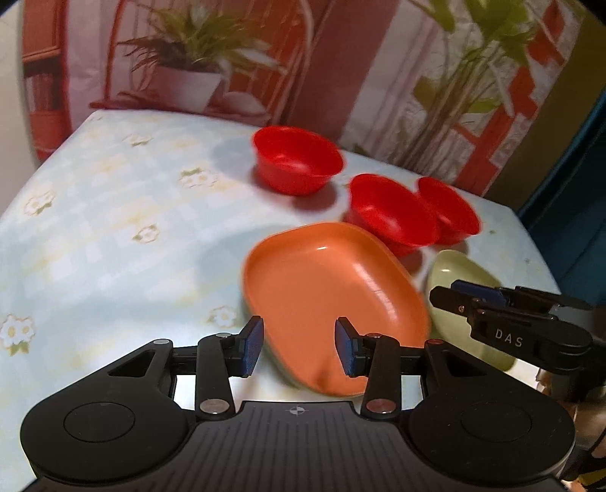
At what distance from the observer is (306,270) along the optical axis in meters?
0.243

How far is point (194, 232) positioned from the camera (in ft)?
0.783

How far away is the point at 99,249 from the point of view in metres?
0.197

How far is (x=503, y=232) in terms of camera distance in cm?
42.7

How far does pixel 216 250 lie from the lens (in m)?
0.233

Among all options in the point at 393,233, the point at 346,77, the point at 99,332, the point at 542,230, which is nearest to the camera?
the point at 99,332

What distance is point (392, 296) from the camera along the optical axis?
9.52 inches

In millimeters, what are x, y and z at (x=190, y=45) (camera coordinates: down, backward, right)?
(-341, -349, -186)

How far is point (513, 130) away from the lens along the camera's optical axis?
41.7 centimetres

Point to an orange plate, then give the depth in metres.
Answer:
(333, 298), 0.232 metres

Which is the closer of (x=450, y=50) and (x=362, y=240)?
(x=362, y=240)

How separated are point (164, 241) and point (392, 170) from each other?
0.372 metres

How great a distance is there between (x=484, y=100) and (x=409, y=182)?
237mm

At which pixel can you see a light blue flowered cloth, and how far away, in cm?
[94, 235], 20.4 cm

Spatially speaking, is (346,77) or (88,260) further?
(346,77)

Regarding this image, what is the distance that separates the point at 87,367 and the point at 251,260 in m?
0.149

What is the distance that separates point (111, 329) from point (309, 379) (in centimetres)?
14.6

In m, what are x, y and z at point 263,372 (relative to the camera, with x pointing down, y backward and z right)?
(0.083, -0.178, -0.026)

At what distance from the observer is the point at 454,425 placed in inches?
1.81
